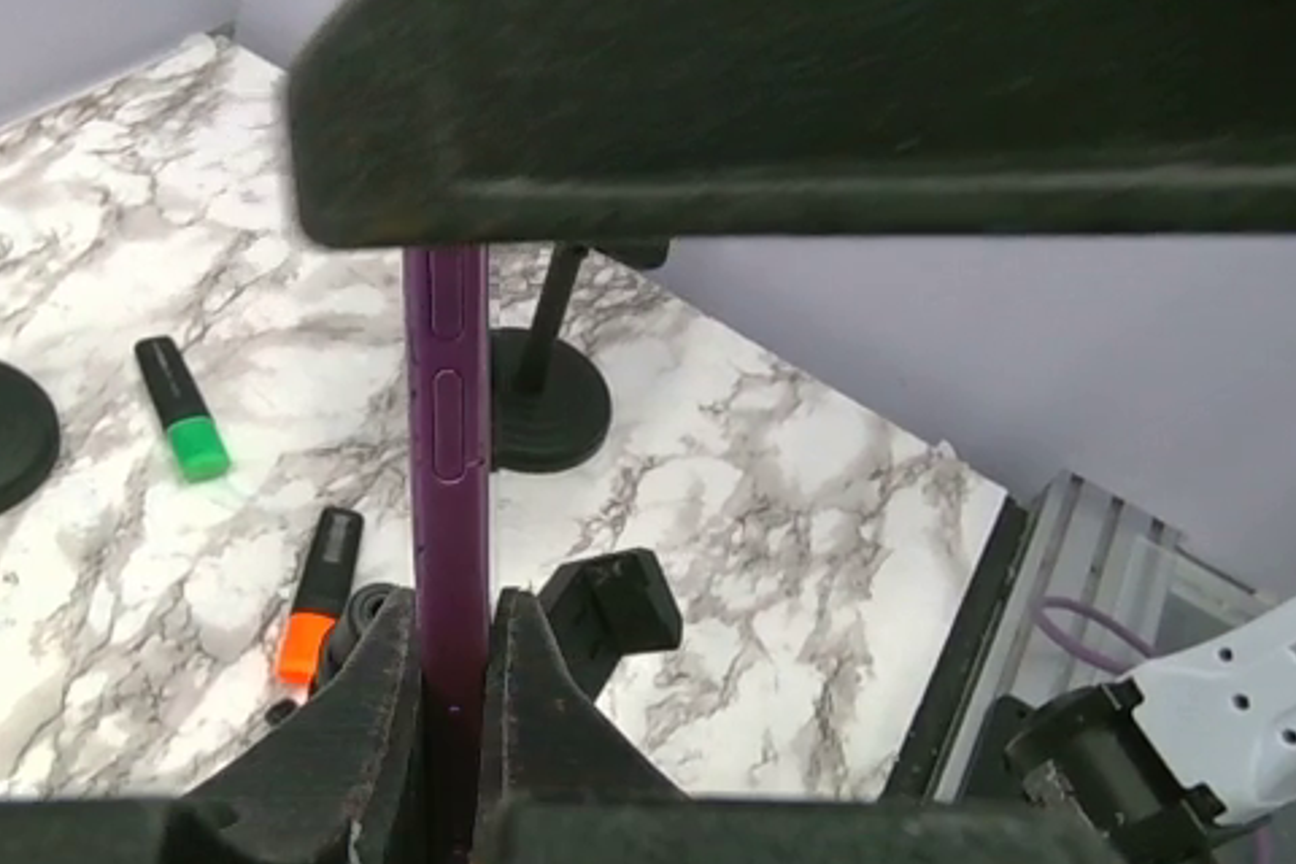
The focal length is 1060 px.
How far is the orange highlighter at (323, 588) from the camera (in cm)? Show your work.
Real size ~ 10.0 cm
Endpoints: (294, 686), (347, 511)
Apparent size = sqrt((347 - 294)**2 + (686 - 511)**2) = 183 px
Distance = focal length * real size / apparent size = 1060 * 10.0 / 183 = 57.9 cm
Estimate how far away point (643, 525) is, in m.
0.631
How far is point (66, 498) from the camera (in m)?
0.558
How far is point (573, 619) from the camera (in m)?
0.260
